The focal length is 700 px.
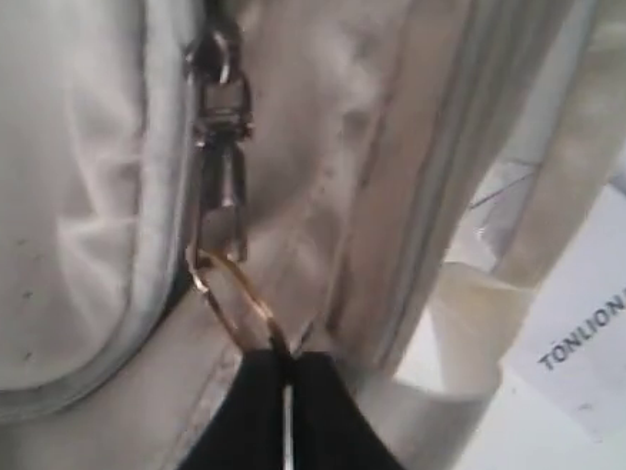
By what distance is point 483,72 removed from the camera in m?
0.110

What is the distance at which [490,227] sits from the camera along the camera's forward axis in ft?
0.723

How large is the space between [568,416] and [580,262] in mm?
56

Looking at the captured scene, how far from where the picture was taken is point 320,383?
10.3 centimetres

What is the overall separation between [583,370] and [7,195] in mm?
183

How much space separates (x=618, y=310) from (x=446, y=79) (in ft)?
0.476

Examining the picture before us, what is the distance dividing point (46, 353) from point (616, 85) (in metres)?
0.167

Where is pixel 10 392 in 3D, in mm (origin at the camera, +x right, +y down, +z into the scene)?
(-73, 38, 169)

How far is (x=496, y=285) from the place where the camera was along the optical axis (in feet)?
0.705

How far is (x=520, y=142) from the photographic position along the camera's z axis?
0.211 metres

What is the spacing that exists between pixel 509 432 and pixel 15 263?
17.3cm

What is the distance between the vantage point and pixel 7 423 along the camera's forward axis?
17.2 cm

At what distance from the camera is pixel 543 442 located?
0.814 ft

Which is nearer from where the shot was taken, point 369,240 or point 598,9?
point 369,240

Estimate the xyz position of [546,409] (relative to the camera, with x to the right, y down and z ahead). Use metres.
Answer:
(0.078, 0.058, 0.244)

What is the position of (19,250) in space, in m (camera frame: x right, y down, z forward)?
(-0.072, 0.004, 0.169)

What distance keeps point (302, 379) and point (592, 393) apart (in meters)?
0.166

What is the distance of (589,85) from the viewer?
20.1 cm

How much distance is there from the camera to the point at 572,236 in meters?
0.215
